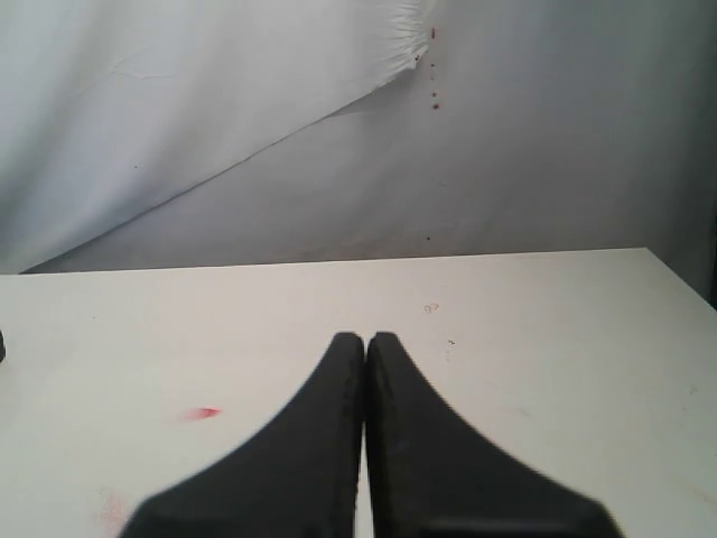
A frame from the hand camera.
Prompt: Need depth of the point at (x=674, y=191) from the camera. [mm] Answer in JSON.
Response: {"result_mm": 922}

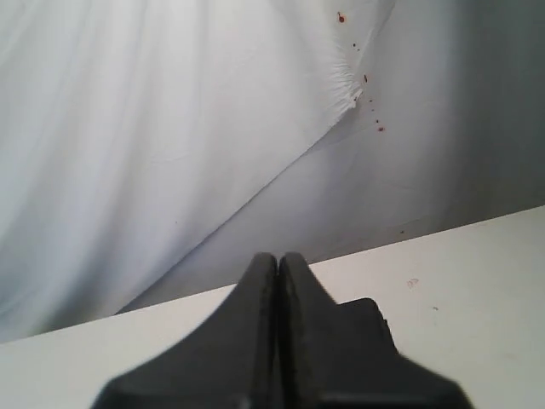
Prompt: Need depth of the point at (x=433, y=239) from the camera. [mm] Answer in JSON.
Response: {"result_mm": 652}

